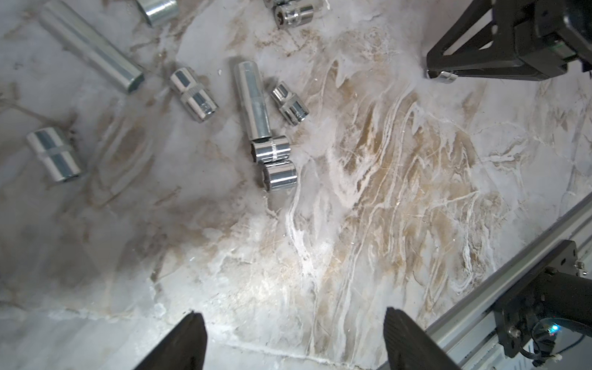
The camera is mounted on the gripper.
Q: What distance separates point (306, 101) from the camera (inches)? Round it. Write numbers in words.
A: Eight inches
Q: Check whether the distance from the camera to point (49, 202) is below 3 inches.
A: Nope
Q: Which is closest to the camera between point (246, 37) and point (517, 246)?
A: Point (246, 37)
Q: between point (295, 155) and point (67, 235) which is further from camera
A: Point (295, 155)
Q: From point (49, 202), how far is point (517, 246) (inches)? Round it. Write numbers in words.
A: Eighteen inches
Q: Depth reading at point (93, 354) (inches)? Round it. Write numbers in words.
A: Six inches
